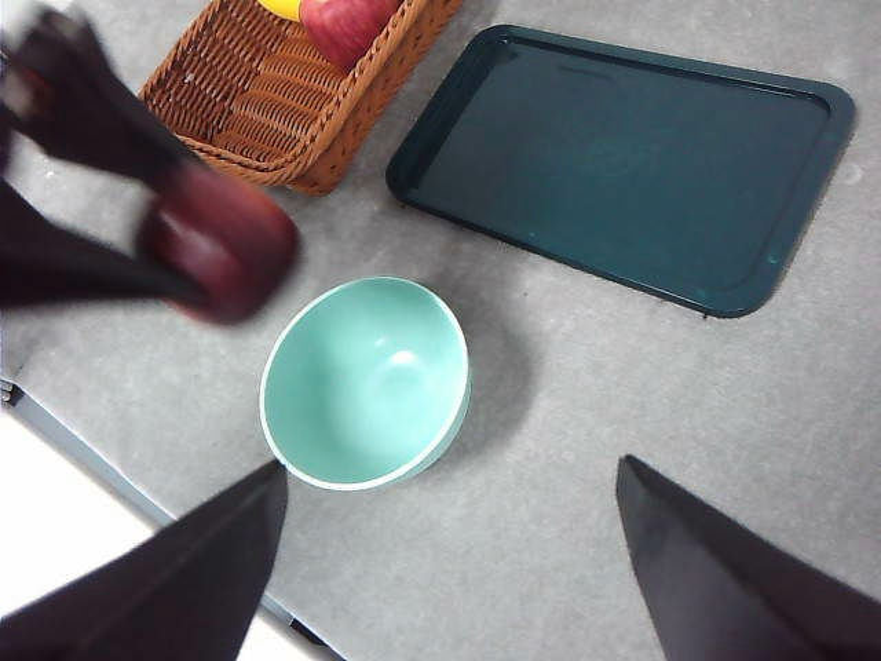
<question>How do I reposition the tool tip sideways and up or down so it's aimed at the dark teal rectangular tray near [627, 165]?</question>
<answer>11 centimetres right and 3 centimetres up in the gripper's own frame.</answer>
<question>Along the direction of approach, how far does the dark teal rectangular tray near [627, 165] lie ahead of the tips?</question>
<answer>30 centimetres or so.</answer>
